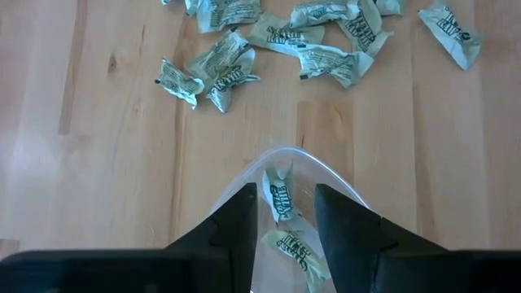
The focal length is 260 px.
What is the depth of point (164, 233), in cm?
21.2
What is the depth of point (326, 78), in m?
0.21
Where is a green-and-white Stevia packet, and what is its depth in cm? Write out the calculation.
Position in the image: (272, 37)
Edges: (253, 27), (318, 43)
Size in pixels = sqrt((318 - 253)^2 + (43 - 27)^2) = 67 px
Real size ≈ 5.6 cm
Depth = focal length * real size / size in pixels = 260 * 5.6 / 67 = 21.7 cm
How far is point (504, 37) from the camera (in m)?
0.19
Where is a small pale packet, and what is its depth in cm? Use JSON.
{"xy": [315, 12], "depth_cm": 20.7}
